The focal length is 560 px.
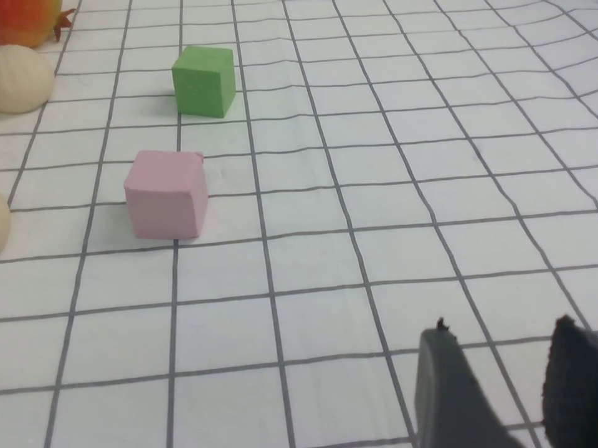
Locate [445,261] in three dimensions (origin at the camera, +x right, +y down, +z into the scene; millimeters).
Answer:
(76, 20, 297)

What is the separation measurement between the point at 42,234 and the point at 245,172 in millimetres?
123

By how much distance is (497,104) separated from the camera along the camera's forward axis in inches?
16.15

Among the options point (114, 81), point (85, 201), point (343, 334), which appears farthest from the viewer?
point (114, 81)

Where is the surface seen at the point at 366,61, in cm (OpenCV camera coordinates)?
(5.4, -13.1, 45.9)

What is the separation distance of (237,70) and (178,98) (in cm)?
7.4

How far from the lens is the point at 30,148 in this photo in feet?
1.21

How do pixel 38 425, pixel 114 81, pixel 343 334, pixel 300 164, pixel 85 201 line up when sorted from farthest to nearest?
1. pixel 114 81
2. pixel 300 164
3. pixel 85 201
4. pixel 343 334
5. pixel 38 425

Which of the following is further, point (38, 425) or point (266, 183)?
point (266, 183)

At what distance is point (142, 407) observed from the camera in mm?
232

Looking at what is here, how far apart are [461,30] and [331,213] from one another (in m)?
0.27

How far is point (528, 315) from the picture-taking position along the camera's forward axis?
0.893ft

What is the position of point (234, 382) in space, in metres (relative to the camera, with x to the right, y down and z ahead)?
(-0.028, 0.069, 0.242)

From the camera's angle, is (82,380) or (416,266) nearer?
(82,380)

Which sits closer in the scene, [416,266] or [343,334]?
[343,334]

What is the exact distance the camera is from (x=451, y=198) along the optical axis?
33.5 cm

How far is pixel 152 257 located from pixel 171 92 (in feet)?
0.57

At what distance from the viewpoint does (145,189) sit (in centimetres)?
28.5

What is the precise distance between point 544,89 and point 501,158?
99mm

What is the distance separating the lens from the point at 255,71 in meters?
0.45

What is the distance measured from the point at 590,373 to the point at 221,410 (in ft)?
0.53

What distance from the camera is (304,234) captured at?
31.1cm

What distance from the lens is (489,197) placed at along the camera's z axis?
1.102 feet
